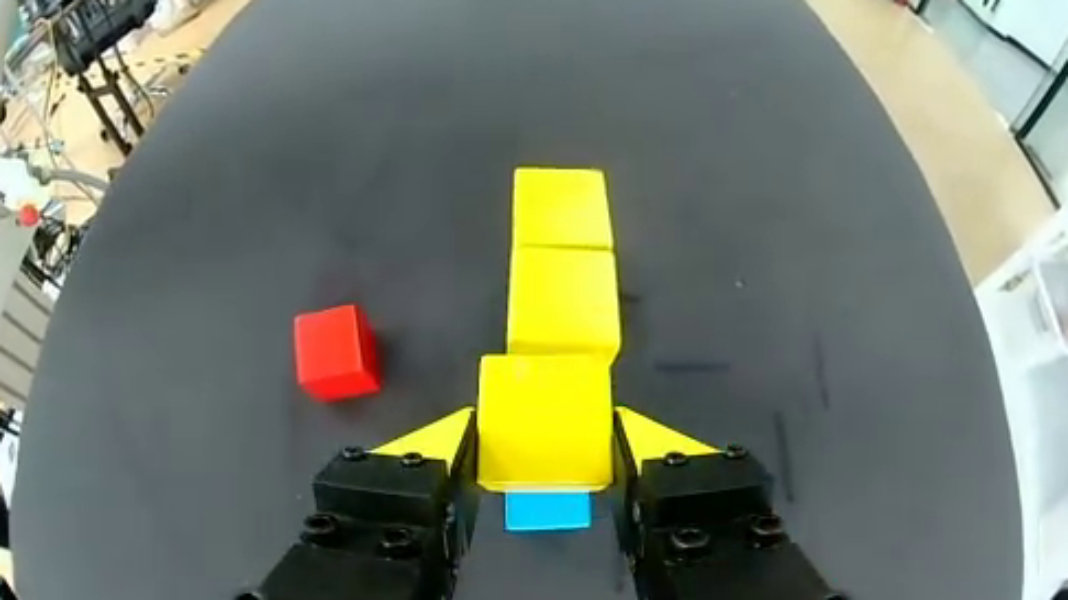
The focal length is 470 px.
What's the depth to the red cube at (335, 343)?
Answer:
I'd estimate 172 millimeters.
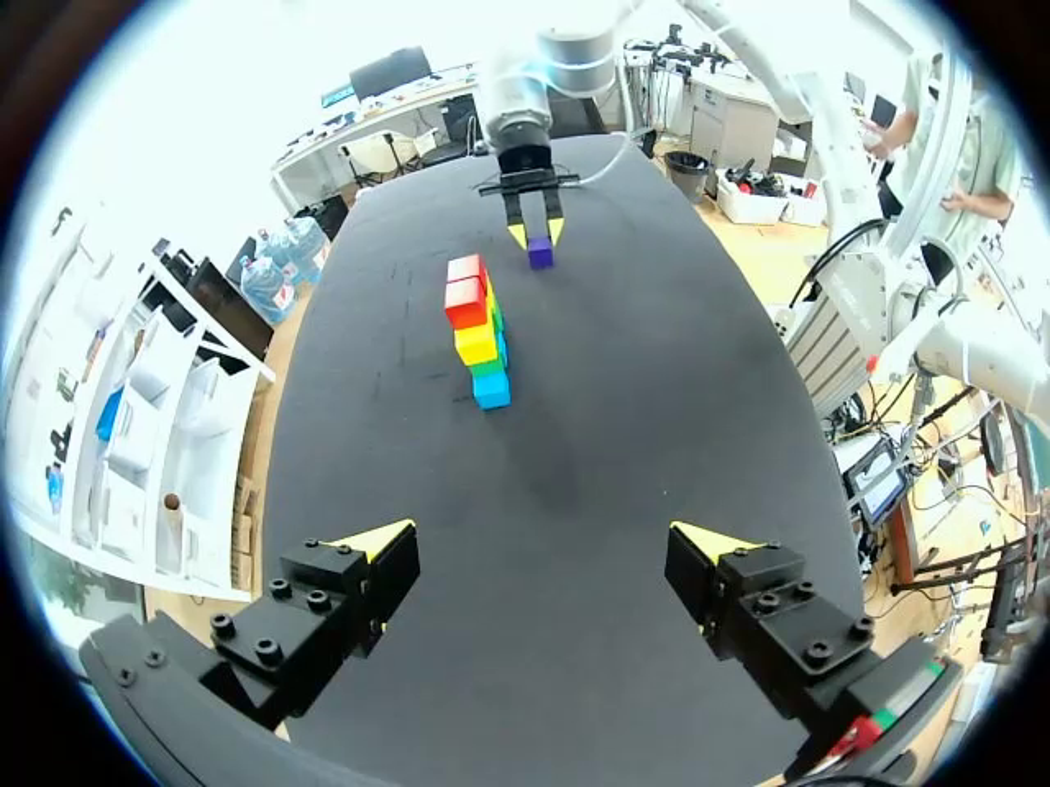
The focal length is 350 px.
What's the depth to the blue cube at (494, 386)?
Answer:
I'd estimate 330 millimeters.
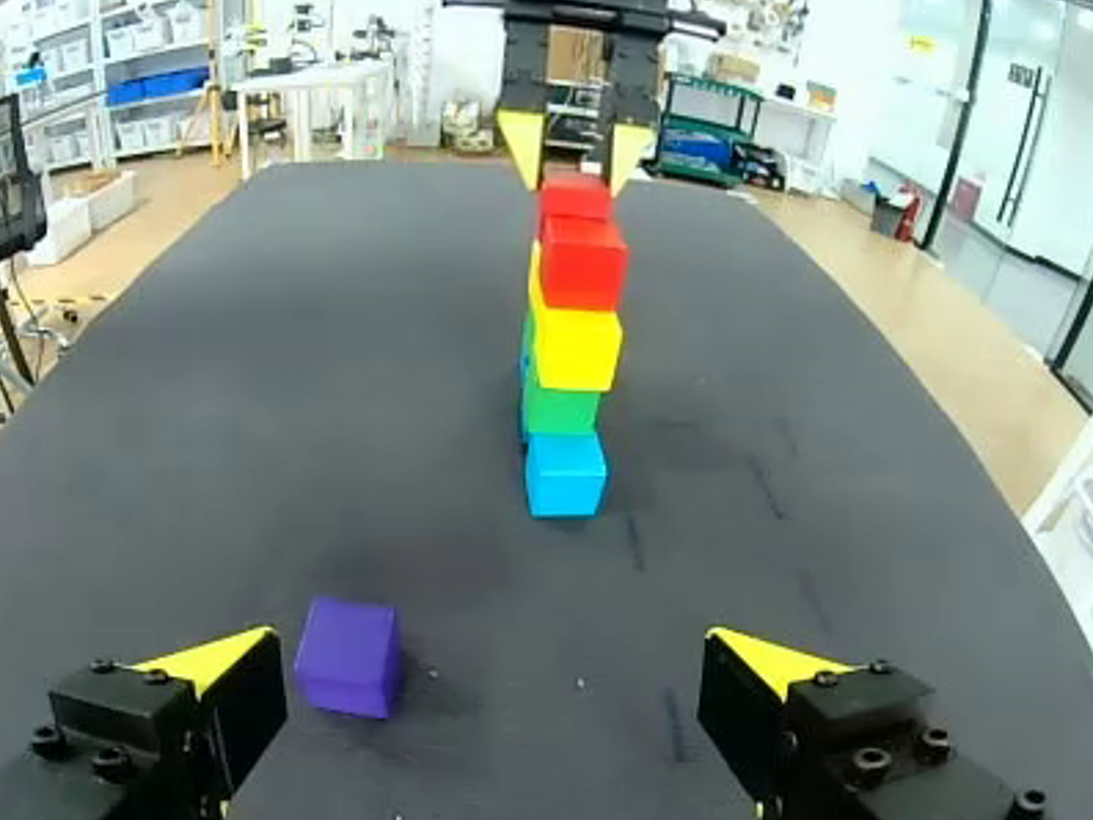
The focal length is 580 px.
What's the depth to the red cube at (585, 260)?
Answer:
I'd estimate 221 millimeters.
